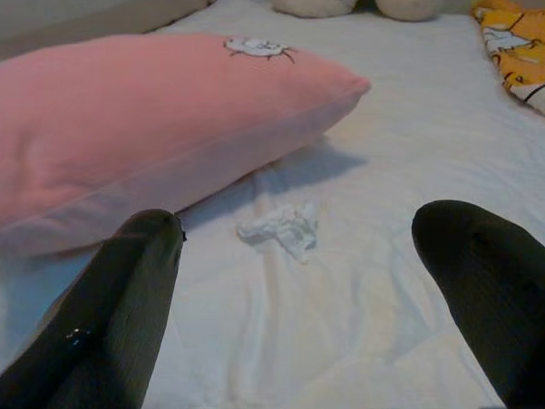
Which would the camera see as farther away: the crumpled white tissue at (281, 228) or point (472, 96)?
It would be point (472, 96).

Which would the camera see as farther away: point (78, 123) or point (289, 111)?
It would be point (289, 111).

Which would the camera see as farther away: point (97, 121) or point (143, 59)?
It would be point (143, 59).

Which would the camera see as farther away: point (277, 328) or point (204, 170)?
It would be point (204, 170).

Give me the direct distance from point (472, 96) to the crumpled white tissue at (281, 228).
I'd say 47.7 centimeters.

